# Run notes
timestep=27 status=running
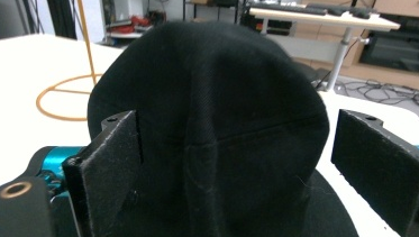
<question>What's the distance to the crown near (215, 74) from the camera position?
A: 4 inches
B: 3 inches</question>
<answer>A</answer>
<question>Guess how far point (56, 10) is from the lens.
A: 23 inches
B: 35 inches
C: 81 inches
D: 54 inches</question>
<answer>D</answer>
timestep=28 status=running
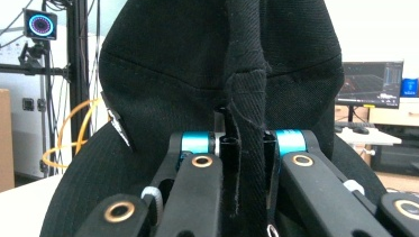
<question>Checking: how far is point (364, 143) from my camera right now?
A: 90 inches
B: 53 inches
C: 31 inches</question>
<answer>B</answer>
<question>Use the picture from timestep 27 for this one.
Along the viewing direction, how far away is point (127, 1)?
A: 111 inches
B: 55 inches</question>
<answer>A</answer>
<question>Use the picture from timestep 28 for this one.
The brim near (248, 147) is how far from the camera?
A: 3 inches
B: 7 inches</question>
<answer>A</answer>
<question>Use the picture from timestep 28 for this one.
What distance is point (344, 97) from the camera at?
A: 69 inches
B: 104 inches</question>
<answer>A</answer>
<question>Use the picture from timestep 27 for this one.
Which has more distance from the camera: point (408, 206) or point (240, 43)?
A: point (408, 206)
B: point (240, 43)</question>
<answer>B</answer>
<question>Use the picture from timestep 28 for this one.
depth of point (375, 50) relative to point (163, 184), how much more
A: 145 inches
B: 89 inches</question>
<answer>B</answer>
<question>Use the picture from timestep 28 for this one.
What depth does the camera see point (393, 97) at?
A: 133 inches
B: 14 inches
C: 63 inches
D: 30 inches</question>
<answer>C</answer>
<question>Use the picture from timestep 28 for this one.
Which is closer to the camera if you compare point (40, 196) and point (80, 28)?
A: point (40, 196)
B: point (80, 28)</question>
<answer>A</answer>
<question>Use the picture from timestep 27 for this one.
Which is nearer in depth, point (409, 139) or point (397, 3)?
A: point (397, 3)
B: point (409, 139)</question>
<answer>B</answer>
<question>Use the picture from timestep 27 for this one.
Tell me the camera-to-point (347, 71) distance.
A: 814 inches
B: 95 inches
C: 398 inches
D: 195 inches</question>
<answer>B</answer>
